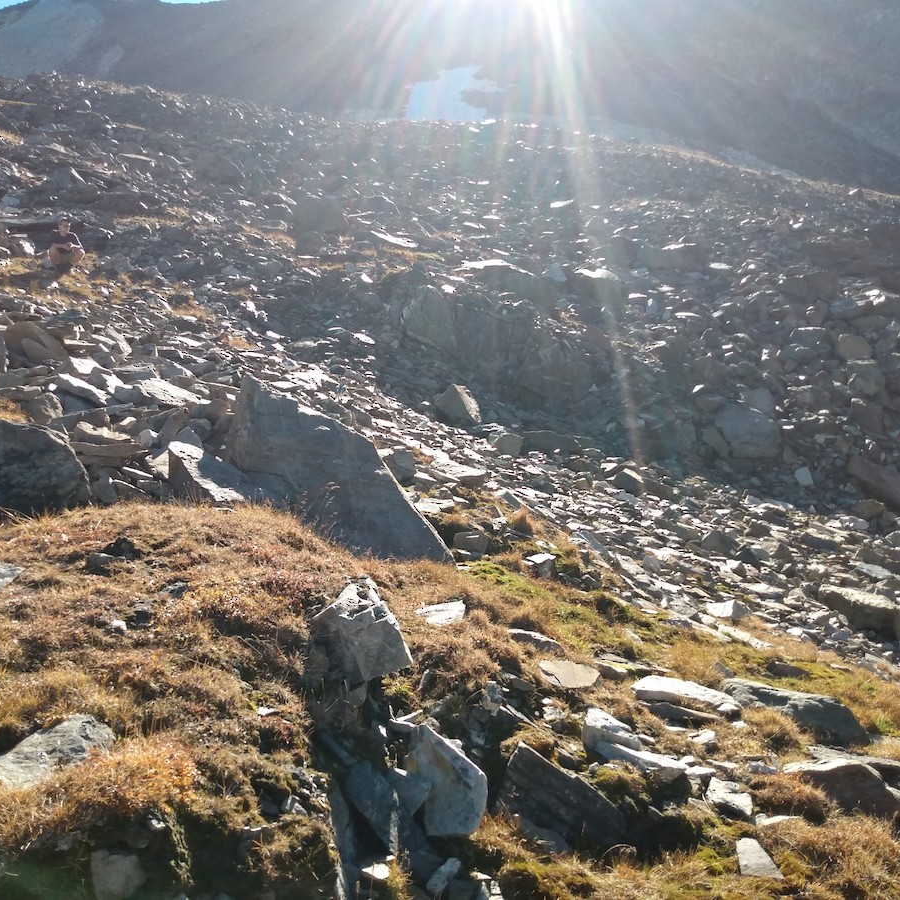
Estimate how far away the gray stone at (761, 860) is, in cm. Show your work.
Endpoints: (746, 837), (774, 879)
Real size: about 33.2 cm
Size in the image = sqrt((774 - 746)^2 + (879 - 837)^2) = 50 px
Focal length: about 820 px
Distance = focal length * real size / size in the image = 820 * 33.2 / 50 = 544.5 cm
